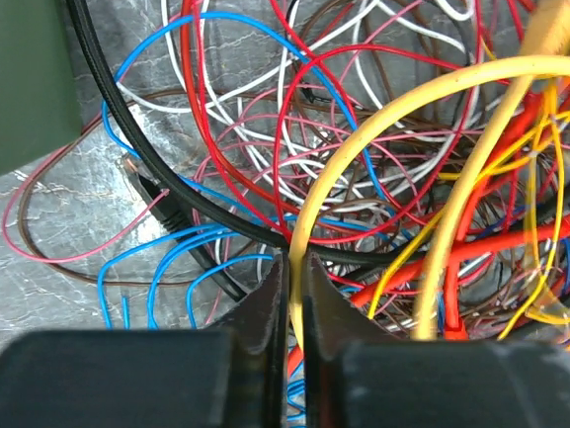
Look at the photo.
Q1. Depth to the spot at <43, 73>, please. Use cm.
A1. 12.4 centimeters

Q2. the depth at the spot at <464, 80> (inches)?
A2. 4.5 inches

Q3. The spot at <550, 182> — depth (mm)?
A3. 174 millimeters

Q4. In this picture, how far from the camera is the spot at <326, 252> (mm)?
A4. 160 millimeters

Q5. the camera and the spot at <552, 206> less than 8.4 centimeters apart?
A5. No

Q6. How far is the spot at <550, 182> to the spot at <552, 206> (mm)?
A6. 13 millimeters

